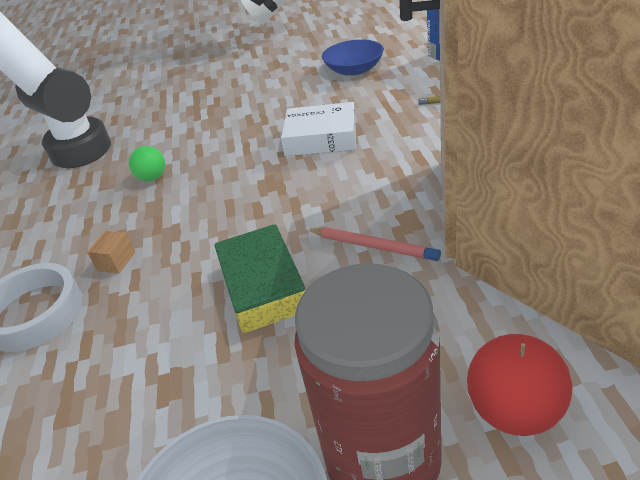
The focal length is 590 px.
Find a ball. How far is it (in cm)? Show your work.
Pixel: (146, 163)
Endpoints: (129, 163), (164, 163)
Span in pixels = 164 - 129 = 35 px
Physical span ≈ 4.0 cm
Depth = focal length * physical span / span in pixels = 590 * 4.0 / 35 = 67.4 cm
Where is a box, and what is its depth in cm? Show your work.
Pixel: (319, 129)
Endpoints: (282, 132), (355, 125)
Span in pixels = sqrt((355 - 282)^2 + (132 - 125)^2) = 73 px
Physical span ≈ 8.8 cm
Depth = focal length * physical span / span in pixels = 590 * 8.8 / 73 = 71.1 cm
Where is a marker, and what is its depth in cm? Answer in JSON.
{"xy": [378, 243], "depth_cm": 56.0}
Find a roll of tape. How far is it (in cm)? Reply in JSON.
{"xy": [48, 320], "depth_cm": 52.8}
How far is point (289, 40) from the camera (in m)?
1.004
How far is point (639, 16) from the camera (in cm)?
30.4
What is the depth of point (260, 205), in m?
0.651
